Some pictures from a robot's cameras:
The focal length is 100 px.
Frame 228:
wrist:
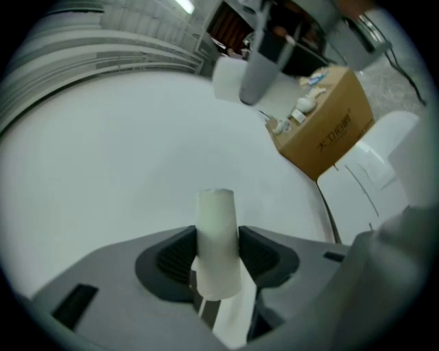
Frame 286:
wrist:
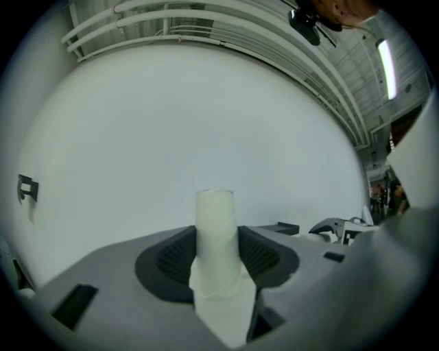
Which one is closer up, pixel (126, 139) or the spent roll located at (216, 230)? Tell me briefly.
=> The spent roll located at (216, 230) is closer to the camera.
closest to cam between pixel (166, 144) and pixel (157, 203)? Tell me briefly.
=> Pixel (157, 203) is closer to the camera.
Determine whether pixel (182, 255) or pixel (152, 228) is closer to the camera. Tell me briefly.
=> It looks like pixel (182, 255) is nearer.
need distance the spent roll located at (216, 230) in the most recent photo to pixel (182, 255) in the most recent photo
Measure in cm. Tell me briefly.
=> Best guess: 4.1 cm.
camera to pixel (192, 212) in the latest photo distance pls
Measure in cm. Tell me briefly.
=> The camera is 25.1 cm from pixel (192, 212) in the latest photo.
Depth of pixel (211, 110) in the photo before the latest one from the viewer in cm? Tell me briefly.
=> Looks like 55.6 cm.
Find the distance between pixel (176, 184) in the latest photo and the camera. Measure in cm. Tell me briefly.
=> Roughly 25.6 cm from the viewpoint.
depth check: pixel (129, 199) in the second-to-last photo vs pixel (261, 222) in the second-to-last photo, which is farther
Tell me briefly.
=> I think pixel (261, 222) in the second-to-last photo.
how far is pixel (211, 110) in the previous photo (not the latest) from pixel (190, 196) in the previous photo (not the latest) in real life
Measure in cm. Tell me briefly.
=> Close to 54.6 cm.
